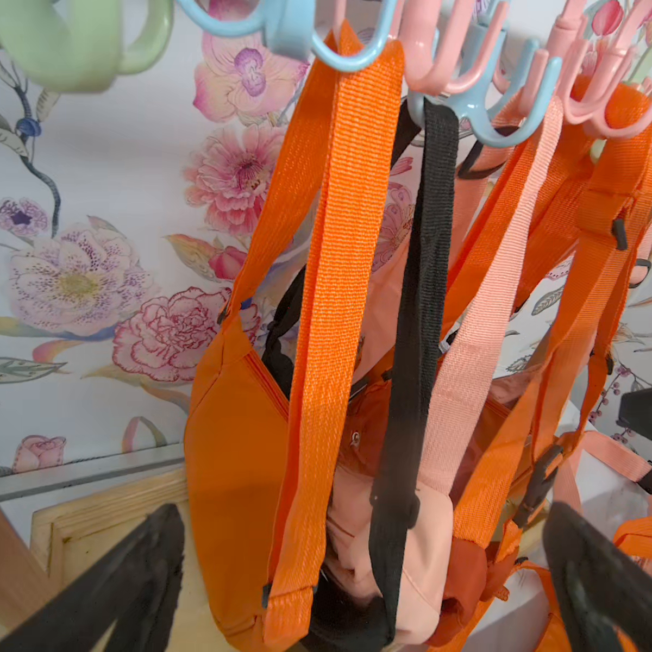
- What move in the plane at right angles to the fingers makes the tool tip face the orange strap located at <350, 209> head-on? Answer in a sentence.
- You'd go 0.6 centimetres left and 6.0 centimetres up.
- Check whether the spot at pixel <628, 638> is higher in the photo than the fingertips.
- No.
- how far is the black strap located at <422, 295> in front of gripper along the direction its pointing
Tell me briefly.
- 9.6 centimetres ahead.
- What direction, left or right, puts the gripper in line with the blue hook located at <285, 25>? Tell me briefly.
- Going by the photo, left.
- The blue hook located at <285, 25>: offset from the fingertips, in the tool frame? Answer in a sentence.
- You'd move 2.2 centimetres left, 11.0 centimetres up and 6.1 centimetres forward.
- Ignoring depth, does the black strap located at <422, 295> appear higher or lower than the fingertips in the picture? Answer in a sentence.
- The black strap located at <422, 295> is higher in the picture.
